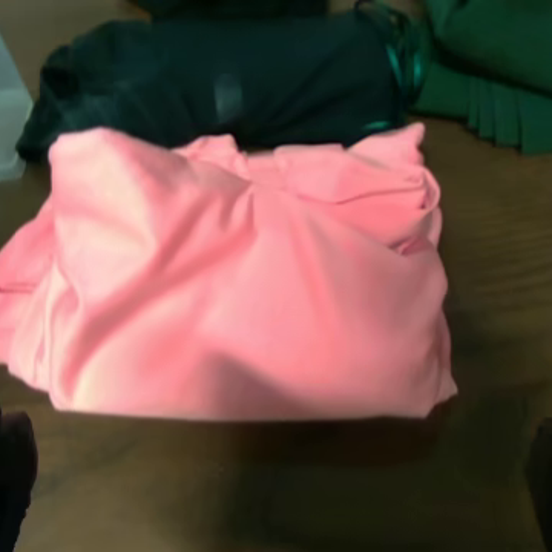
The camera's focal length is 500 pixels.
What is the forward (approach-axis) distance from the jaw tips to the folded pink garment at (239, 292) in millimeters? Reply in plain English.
To be level with the folded pink garment at (239, 292), the gripper must still advance 54 millimeters.
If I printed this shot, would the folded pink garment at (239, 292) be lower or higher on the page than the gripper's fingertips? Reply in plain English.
The folded pink garment at (239, 292) is higher in the shot.
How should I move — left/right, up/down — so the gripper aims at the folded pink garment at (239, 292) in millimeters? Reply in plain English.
The in-plane displacement between the gripper axis and the folded pink garment at (239, 292) amounts to 12 millimeters left and 8 millimeters up.
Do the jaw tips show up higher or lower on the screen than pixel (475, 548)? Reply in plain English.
The jaw tips are higher in the image.
